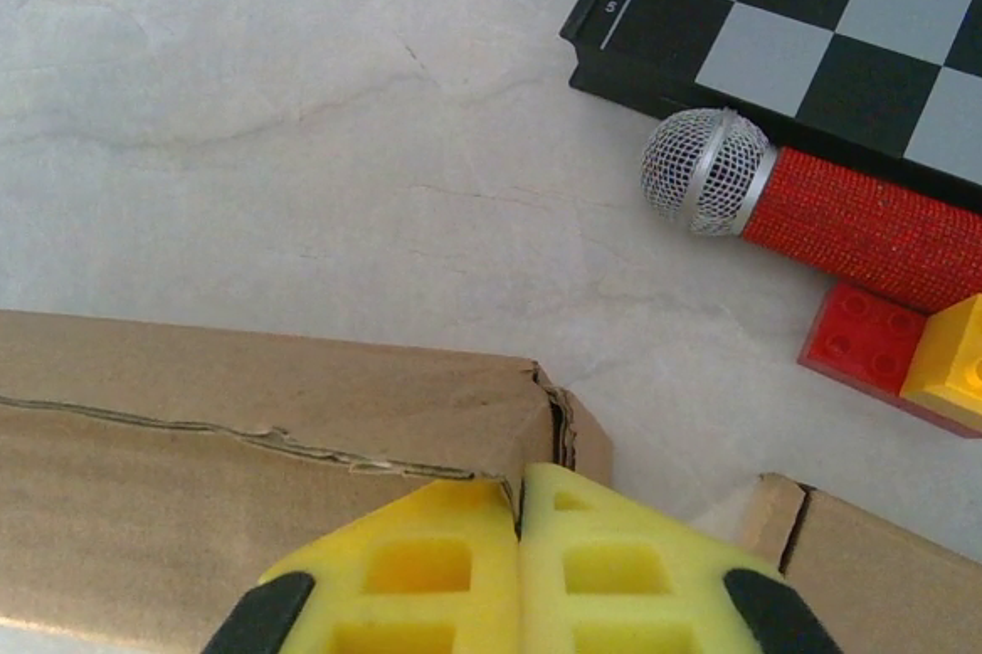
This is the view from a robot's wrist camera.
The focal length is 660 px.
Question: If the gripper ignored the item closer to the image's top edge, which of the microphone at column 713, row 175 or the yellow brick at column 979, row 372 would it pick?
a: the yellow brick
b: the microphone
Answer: a

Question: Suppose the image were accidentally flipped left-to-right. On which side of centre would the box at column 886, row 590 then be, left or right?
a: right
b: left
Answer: b

